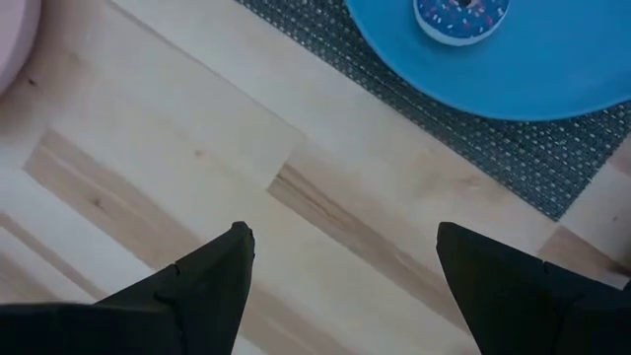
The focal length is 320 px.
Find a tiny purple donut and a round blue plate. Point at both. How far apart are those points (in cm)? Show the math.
Tiny purple donut: pixel (458, 23), depth ≈ 16.5 cm
Round blue plate: pixel (546, 72), depth ≈ 17.3 cm
Offset across the image ≈ 5.6 cm
Depth offset = 17.3 - 16.5 = 0.8 cm
Distance = √(offset across the image² + depth offset²) = √(5.6² + 0.8²) = 5.7 cm
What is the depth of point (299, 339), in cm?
20.4
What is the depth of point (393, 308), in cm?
19.5
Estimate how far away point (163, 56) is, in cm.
20.4
